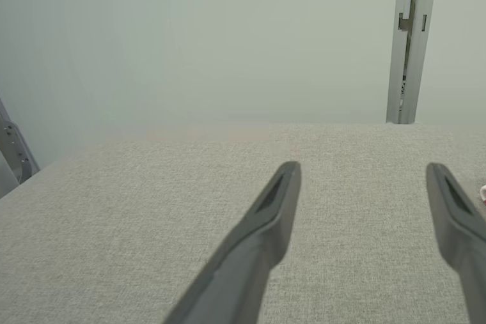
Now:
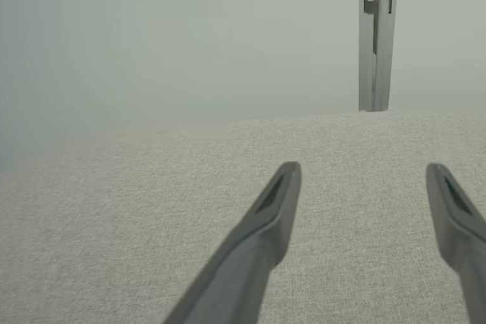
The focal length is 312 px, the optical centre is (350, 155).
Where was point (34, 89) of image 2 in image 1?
[89, 82]
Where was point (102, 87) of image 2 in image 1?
[151, 84]
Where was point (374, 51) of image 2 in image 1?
[405, 67]
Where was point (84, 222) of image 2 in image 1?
[141, 203]
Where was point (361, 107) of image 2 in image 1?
[388, 120]
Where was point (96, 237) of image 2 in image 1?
[152, 217]
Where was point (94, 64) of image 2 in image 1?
[146, 62]
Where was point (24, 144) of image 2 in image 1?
[75, 130]
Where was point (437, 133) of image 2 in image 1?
[463, 149]
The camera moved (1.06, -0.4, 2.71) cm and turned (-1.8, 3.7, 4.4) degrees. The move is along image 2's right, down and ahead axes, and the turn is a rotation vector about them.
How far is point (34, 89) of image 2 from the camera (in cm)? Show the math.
In image 1: (89, 82)
Lens distortion: too large to triangulate
Depth by eye ≈ 66.0 cm
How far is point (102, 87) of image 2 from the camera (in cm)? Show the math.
In image 1: (151, 84)
Lens distortion: too large to triangulate
Depth by eye ≈ 67.8 cm
